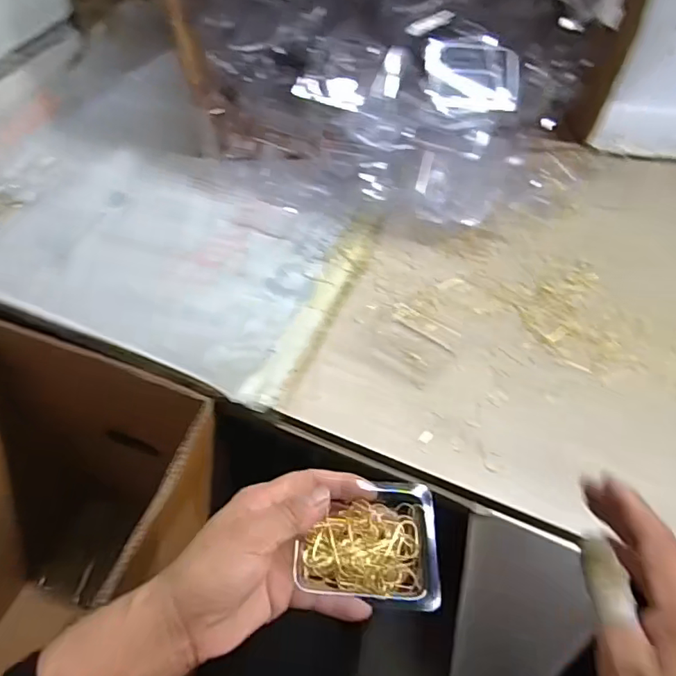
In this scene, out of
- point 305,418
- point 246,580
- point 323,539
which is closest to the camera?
point 246,580

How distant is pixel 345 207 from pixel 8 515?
609 millimetres

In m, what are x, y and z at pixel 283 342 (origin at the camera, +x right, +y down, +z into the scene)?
(-0.056, 0.004, 0.530)

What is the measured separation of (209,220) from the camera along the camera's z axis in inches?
24.69

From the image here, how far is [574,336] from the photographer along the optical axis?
551mm

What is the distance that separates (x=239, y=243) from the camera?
0.609 meters

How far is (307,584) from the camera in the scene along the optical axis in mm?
318

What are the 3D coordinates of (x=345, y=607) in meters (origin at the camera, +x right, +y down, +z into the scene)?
(0.004, 0.157, 0.311)

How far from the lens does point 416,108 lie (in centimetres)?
61.6

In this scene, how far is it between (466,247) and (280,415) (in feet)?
1.014

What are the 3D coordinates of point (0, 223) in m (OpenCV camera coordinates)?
(-0.411, -0.140, 0.609)

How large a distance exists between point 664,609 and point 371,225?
0.470 m

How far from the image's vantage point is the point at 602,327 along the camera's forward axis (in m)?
0.561

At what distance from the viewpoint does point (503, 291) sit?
59.2 centimetres

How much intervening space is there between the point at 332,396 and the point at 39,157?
0.532 m

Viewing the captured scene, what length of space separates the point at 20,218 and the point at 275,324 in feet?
1.168

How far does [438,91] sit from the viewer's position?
1.940ft

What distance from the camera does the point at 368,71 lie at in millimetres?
625

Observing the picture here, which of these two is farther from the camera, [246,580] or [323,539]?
[323,539]

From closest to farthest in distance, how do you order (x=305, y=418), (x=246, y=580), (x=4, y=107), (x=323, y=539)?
1. (x=246, y=580)
2. (x=323, y=539)
3. (x=305, y=418)
4. (x=4, y=107)

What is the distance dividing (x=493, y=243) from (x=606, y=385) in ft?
0.680

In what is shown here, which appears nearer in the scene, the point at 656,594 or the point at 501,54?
the point at 656,594
